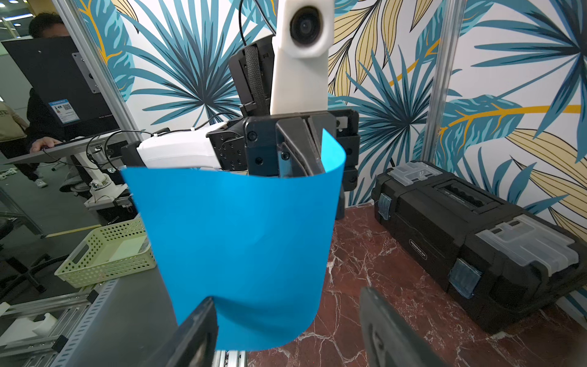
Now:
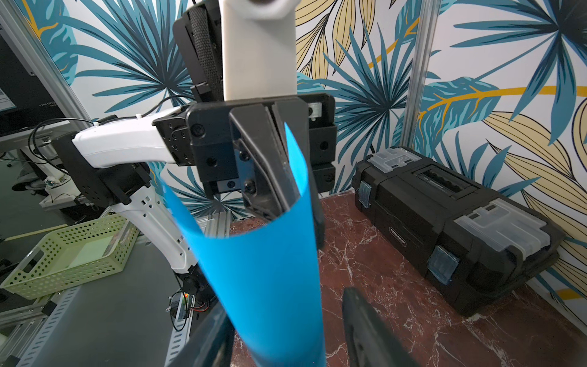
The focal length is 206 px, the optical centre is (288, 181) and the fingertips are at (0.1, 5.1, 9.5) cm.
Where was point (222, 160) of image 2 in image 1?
[267, 160]
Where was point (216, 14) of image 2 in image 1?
[265, 50]
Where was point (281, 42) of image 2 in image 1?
[317, 73]
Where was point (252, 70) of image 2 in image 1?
[293, 93]
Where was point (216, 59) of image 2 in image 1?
[263, 84]
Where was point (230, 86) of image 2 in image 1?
[276, 104]
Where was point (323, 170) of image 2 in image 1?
[347, 172]
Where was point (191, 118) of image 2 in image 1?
[248, 127]
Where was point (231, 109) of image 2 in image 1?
[278, 120]
